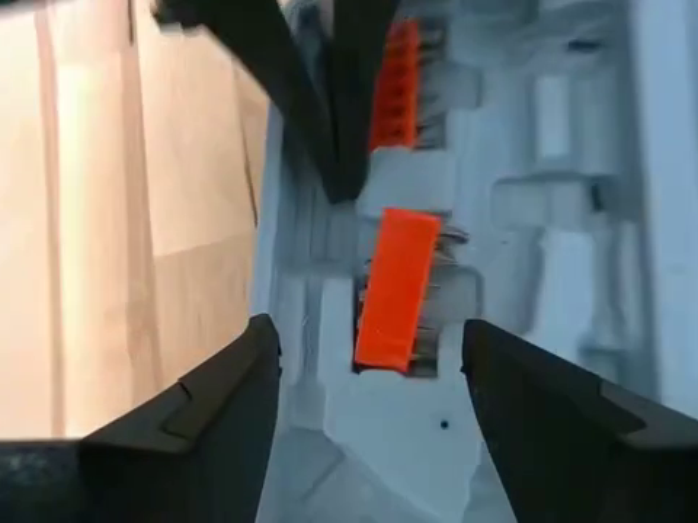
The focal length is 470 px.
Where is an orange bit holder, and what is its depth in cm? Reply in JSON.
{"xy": [409, 233], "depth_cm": 14.4}
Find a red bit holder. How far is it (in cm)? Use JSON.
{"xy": [399, 77], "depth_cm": 15.9}
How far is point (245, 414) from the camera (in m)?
0.074
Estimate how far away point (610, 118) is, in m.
0.146
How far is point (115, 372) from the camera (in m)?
0.182
